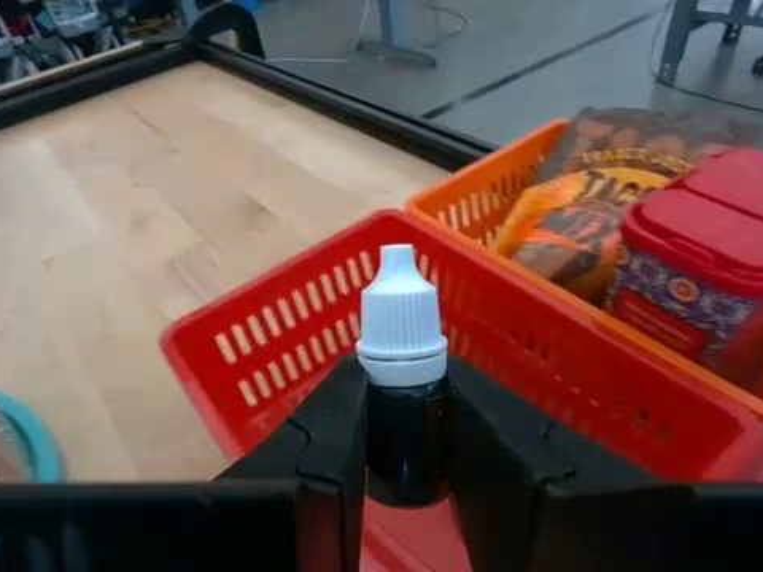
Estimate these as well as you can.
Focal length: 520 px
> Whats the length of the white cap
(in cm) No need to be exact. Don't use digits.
three centimetres
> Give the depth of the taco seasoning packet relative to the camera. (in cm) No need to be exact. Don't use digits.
twenty-three centimetres
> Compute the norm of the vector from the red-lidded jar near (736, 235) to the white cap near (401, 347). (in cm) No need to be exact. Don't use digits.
eleven centimetres
